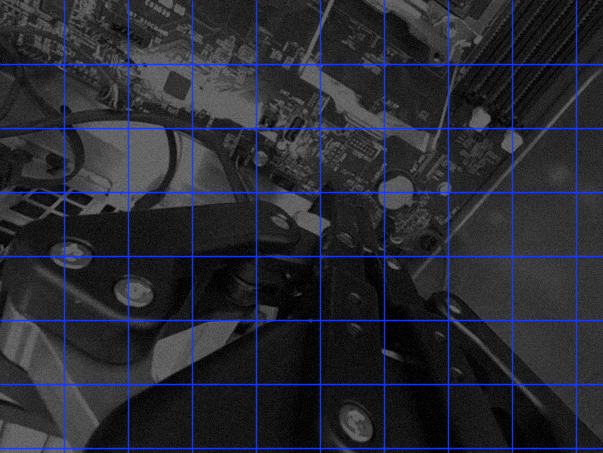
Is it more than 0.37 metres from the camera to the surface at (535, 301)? No
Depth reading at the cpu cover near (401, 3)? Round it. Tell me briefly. Somewhere near 0.19 metres.
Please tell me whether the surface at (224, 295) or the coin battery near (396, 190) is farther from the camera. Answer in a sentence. That would be the coin battery near (396, 190).
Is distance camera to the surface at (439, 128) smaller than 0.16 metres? No
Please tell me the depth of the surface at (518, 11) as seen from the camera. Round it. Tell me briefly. Depth: 0.19 metres.
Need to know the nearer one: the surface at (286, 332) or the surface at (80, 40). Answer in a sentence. The closer one is the surface at (286, 332).
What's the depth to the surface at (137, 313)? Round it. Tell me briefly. 0.07 metres from the camera.
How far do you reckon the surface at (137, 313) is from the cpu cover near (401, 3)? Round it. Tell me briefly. 0.17 metres
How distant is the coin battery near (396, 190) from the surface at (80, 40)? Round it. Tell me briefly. Roughly 0.17 metres.
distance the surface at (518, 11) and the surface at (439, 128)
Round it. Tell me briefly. Approximately 0.06 metres.
